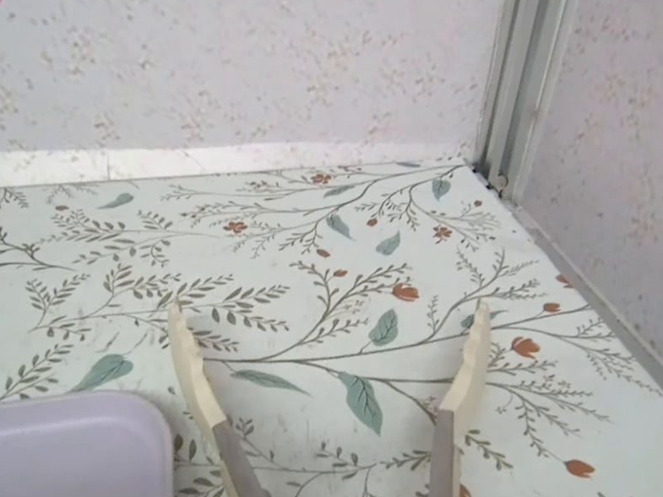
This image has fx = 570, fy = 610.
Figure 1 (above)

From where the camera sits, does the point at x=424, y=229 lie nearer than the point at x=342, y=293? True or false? false
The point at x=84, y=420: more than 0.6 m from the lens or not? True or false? false
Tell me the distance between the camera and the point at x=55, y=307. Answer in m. 0.316
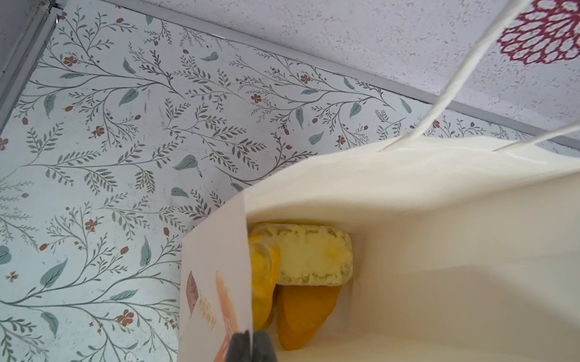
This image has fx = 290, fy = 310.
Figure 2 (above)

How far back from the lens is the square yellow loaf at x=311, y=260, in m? 0.243
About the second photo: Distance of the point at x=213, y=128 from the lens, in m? 0.393
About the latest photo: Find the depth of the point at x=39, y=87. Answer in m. 0.330
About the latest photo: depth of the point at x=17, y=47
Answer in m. 0.367
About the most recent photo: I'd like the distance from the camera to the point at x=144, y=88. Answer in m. 0.377
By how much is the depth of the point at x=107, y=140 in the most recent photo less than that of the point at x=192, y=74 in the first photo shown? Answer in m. 0.130
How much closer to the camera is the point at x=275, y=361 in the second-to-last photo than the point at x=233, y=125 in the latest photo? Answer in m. 0.116
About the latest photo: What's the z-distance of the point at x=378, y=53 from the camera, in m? 0.518
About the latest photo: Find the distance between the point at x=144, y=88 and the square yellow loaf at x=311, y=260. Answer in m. 0.316
